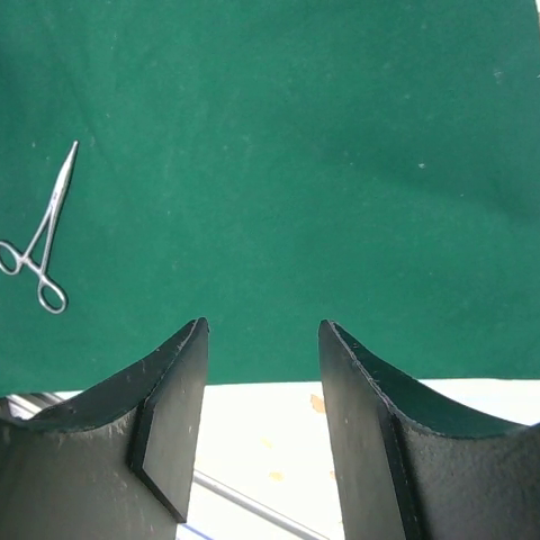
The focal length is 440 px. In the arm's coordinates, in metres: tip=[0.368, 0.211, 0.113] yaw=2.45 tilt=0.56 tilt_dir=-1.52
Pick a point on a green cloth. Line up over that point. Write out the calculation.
Green cloth: at (294, 163)
Going straight down, the gripper lands at: (339, 230)
Offset right in the picture ≈ -0.026 m
Offset up in the picture ≈ 0.033 m
Picture right, in the arm's axes = (cos(yaw), sin(yaw)) = (cos(2.45), sin(2.45)) = (-0.770, 0.638)
Picture up, in the arm's axes = (-sin(yaw), cos(yaw)) = (-0.638, -0.770)
Move = offset right · picture right + offset up · picture up = -0.026 · (-0.770, 0.638) + 0.033 · (-0.638, -0.770) = (-0.001, -0.042) m
Target = tip + move = (0.368, 0.211) + (-0.001, -0.042) = (0.367, 0.169) m
Length of the move = √((-0.001)² + (-0.042)²) = 0.042 m
Already lined up (within 0.02 m)? 0.042 ≥ 0.02, so no
